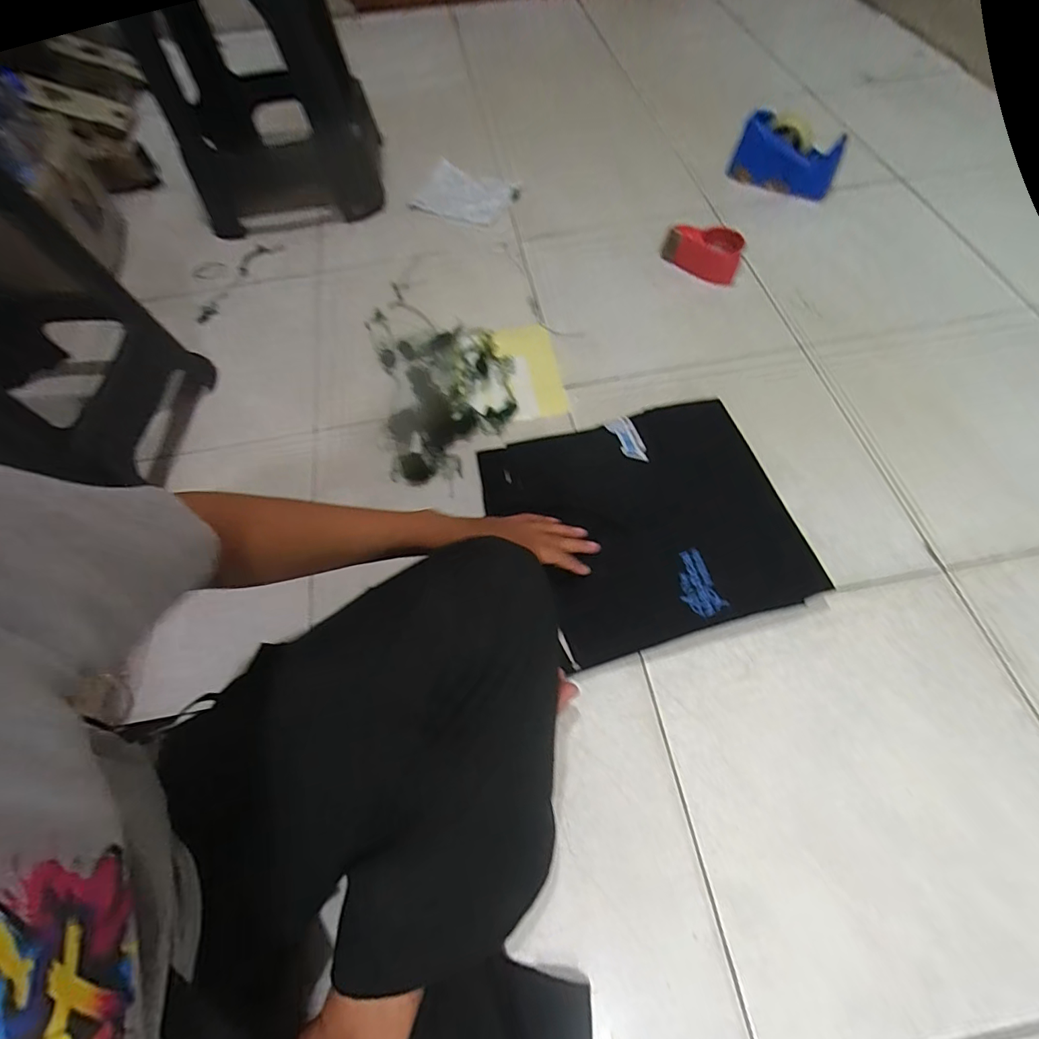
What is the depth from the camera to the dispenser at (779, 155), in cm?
94.8
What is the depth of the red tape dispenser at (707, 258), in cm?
86.2
